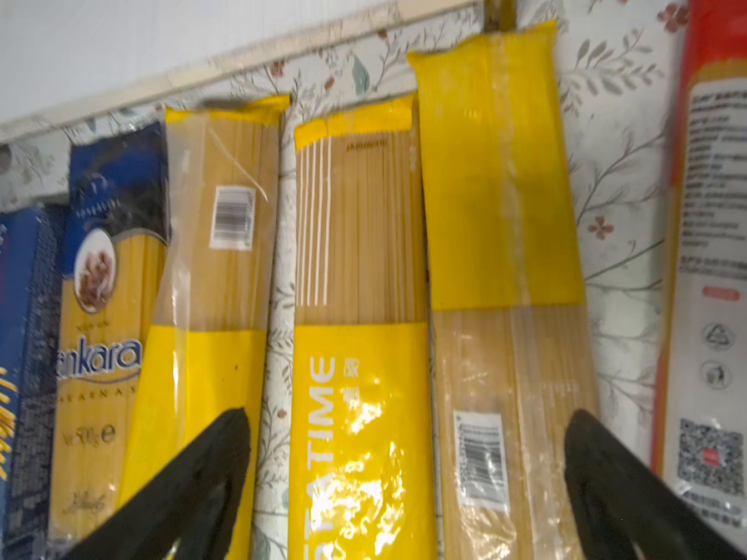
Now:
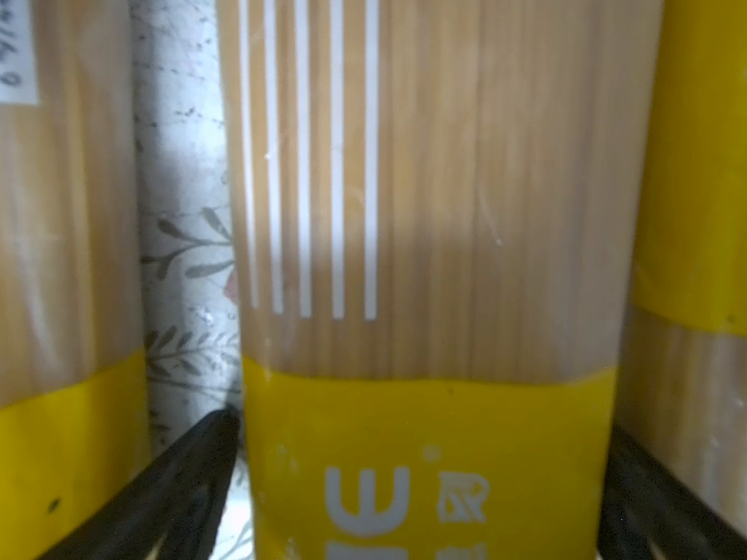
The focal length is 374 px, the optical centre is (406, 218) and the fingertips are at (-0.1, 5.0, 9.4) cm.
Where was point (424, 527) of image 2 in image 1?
[338, 379]
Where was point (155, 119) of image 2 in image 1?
[279, 253]
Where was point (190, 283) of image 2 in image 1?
[283, 310]
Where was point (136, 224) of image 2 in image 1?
[269, 287]
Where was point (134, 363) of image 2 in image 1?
[263, 333]
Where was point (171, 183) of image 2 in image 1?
[281, 274]
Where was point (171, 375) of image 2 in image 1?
[274, 348]
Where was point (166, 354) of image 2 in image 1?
[273, 339]
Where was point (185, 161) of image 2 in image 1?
[286, 267]
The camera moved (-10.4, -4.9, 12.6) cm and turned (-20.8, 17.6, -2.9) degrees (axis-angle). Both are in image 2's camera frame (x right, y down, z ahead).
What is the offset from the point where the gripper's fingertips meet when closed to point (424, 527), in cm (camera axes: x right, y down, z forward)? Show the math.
In image 1: (338, 379)
Lens distortion: small
Corrected for the turn = (338, 379) rotated by (20.8, -17.6, 2.9) degrees = (214, 236)
Disparity in y = 236 − 527 = -291 px
Pixels from centre = 236 − 218 = 18 px
Depth = (focal length × move down − pixels from centre × move ahead) ÷ disparity = (374 × (-4.9) − 18 × 12.6) ÷ (-291) = (-1832.6 − 226.8) ÷ (-291) = -2059.4 ÷ (-291) = 7.1 cm
Right of the camera ≈ 0.4 cm
Down from the camera ≈ 5.5 cm
Offset = (right, down, depth) − fingertips = (0.4, 5.5, 7.1) − (-0.1, 5.0, 9.4) = (0.5, 0.5, -2.3) cm
Would closing now pinch that exact spot? yes
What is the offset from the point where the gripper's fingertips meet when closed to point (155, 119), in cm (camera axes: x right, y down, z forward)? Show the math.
In image 1: (279, 253)
Lens distortion: small, but non-square pixels can throw off triangulation
Depth ≈ 8.4 cm
Right of the camera = (x − centre x) × depth ÷ focal length = (155 − 406) × 8.4 ÷ 374 = -5.6 cm
Down from the camera = (y − centre y) × depth ÷ focal length = (119 − 218) × 8.4 ÷ 374 = -2.2 cm
Offset = (right, down, depth) − fingertips = (-5.6, -2.2, 8.4) − (-0.1, 5.0, 9.4) = (-5.5, -7.2, -1.0) cm
Would closing now pinch that exact spot? no
